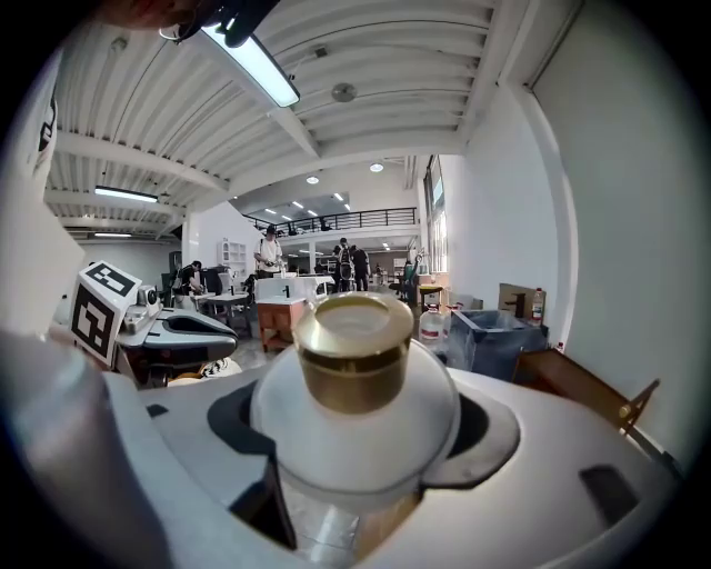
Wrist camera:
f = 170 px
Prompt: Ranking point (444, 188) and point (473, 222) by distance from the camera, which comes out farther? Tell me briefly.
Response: Between point (444, 188) and point (473, 222), the one lying at greater depth is point (444, 188).

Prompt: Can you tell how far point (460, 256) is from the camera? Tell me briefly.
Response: Point (460, 256) sits 248 centimetres from the camera.

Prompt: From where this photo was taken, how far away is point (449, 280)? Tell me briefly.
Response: The camera is separated from point (449, 280) by 312 centimetres.

